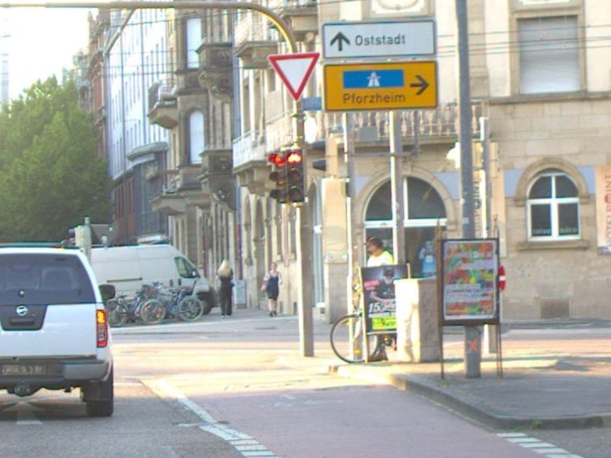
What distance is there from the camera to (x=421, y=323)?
40.5 metres

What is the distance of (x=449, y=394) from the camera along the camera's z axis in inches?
1164

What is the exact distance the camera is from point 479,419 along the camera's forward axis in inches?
1014

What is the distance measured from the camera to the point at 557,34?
2952 inches

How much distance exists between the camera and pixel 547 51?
75.2m

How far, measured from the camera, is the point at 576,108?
2940 inches

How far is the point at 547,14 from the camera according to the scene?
7508 cm

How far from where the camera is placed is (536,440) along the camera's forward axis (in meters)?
23.0

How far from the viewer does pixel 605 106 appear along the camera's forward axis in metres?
74.4

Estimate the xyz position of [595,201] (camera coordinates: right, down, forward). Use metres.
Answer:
(7.87, -0.75, 79.90)
